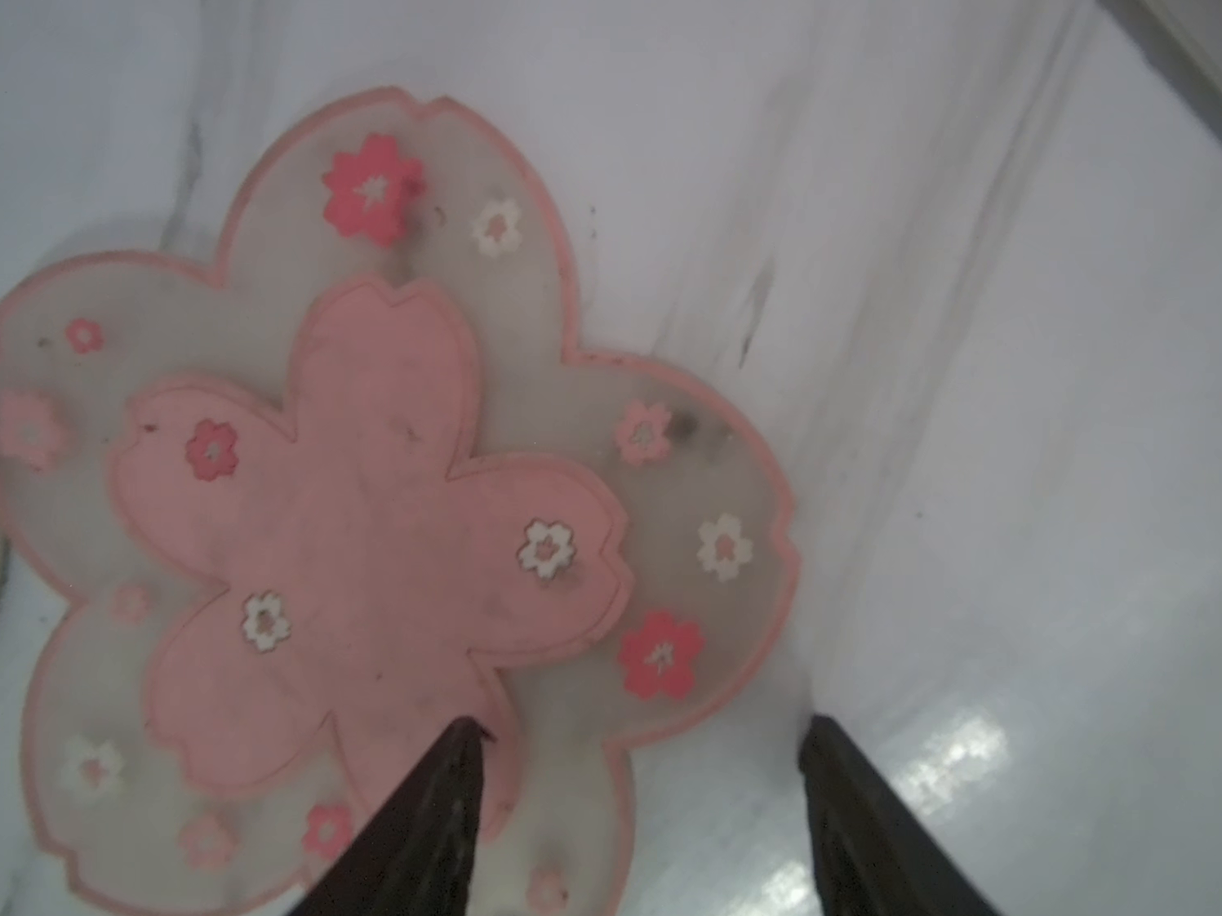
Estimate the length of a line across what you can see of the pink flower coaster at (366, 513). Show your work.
True span ~ 14.3 cm
Edge pixels: (52, 584), (781, 475)
Span in pixels = sqrt((781 - 52)**2 + (584 - 475)**2) = 737 px
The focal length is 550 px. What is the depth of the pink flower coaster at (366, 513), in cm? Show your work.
Distance from the camera = focal length * true span / span in pixels = 550 * 14.3 / 737 = 10.7 cm
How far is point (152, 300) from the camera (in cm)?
10.4
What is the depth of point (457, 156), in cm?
9.8
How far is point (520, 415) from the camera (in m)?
0.10
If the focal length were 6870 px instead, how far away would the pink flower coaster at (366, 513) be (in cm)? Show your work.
Distance from the camera = focal length * true span / span in pixels = 6870 * 14.3 / 737 = 133.3 cm
